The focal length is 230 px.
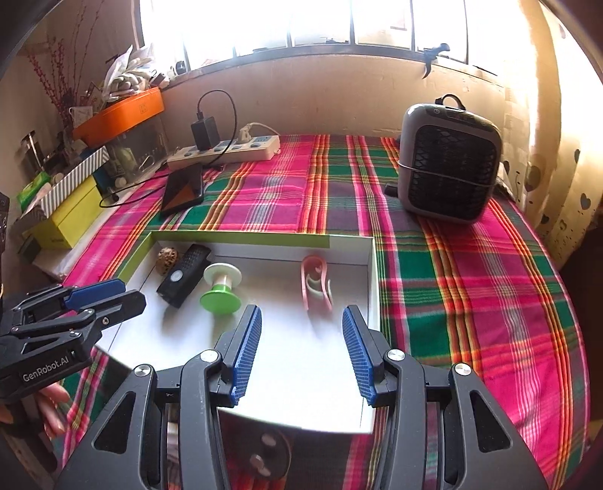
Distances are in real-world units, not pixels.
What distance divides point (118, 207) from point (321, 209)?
420 mm

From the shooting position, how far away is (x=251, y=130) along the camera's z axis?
448mm

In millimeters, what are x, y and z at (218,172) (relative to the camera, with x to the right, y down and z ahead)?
(-147, -147, 386)

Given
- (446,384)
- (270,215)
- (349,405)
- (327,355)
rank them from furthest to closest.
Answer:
(270,215), (327,355), (349,405), (446,384)

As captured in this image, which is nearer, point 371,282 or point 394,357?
point 394,357

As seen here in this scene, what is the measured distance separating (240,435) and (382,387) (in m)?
0.099

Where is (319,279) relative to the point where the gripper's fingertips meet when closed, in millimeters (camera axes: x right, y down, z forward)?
(14, -15, 58)

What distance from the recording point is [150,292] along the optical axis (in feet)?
0.688

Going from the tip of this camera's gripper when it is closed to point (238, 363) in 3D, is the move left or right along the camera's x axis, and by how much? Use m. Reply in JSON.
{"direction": "left", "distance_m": 0.023}

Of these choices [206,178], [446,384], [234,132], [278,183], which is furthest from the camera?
[234,132]

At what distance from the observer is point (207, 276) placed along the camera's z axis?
0.614ft

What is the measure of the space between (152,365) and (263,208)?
22.0cm

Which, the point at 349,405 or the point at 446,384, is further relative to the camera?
the point at 349,405

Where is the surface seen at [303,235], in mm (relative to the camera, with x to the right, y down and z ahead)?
(3, -15, 195)

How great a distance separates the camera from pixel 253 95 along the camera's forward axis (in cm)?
45.7

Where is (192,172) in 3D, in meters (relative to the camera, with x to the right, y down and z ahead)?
(-0.204, -0.152, 0.386)

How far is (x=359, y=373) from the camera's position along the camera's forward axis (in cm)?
8.3

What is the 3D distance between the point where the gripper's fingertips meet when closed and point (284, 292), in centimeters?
7.0

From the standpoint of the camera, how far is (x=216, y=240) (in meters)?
0.219

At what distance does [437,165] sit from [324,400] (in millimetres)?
236

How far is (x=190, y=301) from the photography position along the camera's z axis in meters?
0.199

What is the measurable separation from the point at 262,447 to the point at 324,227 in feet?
0.708

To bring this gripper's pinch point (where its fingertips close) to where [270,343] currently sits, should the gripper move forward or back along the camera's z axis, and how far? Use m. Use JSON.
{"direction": "forward", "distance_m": 0.038}

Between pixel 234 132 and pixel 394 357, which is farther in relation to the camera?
pixel 234 132

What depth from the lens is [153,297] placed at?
0.205m

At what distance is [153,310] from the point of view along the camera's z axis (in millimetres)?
195
